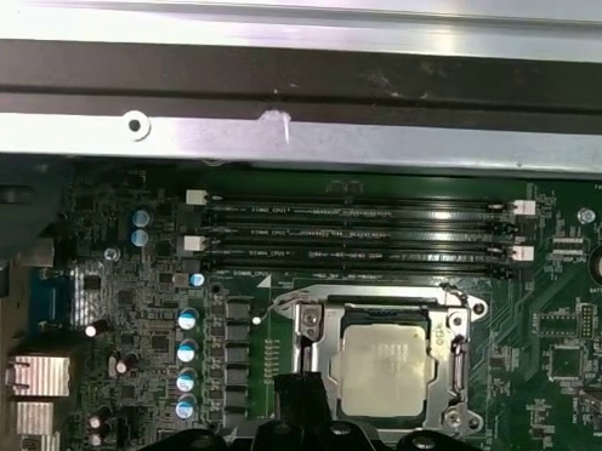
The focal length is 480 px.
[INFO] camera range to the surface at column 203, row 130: 7.8 centimeters
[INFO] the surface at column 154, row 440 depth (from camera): 22.8 centimeters
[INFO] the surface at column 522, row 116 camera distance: 8.2 centimeters
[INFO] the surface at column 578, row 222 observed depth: 24.2 centimeters
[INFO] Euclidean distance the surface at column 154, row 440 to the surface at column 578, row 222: 23.0 centimeters
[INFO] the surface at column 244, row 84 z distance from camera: 7.7 centimeters
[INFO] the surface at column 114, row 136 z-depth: 7.7 centimeters
